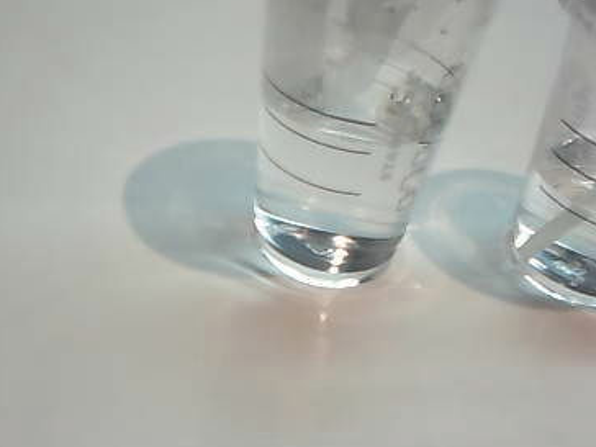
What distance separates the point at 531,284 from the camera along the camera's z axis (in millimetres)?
334

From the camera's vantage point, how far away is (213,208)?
1.120ft

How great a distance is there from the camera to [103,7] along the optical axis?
1.615 ft

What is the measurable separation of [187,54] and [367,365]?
0.256 m

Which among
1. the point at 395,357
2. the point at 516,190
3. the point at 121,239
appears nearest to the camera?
the point at 395,357

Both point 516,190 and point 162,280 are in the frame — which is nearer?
point 162,280

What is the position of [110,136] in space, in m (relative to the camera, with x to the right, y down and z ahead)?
(-0.096, -0.044, 0.375)

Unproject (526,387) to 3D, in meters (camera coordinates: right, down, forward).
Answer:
(0.086, 0.062, 0.286)

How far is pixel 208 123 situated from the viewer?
1.310ft

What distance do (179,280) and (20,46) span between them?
21.9 centimetres

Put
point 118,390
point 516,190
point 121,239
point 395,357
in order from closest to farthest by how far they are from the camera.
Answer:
point 118,390 < point 395,357 < point 121,239 < point 516,190

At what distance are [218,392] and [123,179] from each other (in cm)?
13.0

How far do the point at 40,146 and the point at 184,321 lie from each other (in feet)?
0.439

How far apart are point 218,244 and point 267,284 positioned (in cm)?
3.1

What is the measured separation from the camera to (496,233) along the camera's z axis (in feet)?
1.180

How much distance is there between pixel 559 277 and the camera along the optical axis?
0.326m

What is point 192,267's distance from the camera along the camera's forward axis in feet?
1.011

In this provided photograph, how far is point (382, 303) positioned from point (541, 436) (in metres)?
0.078

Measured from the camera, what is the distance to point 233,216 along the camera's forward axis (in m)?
0.339

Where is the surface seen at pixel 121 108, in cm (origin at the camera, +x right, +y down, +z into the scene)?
(-9.5, -6.2, 39.7)

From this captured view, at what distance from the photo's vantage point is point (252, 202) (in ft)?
1.146

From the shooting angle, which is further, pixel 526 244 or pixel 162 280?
pixel 526 244

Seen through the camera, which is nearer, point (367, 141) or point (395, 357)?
point (367, 141)
